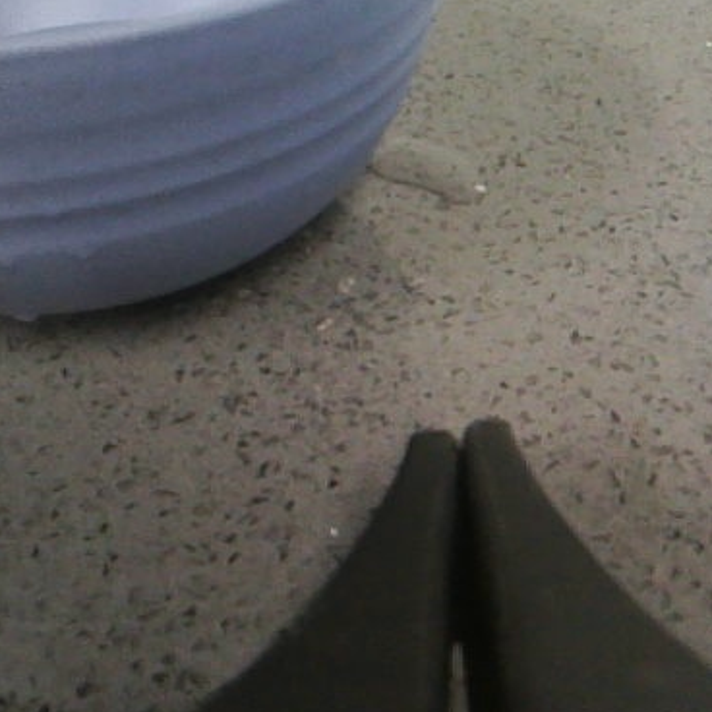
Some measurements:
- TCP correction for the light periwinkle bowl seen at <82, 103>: Left: 4.9 centimeters, up: 4.5 centimeters.
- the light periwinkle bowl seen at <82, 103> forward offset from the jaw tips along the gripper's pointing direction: 2.1 centimeters.
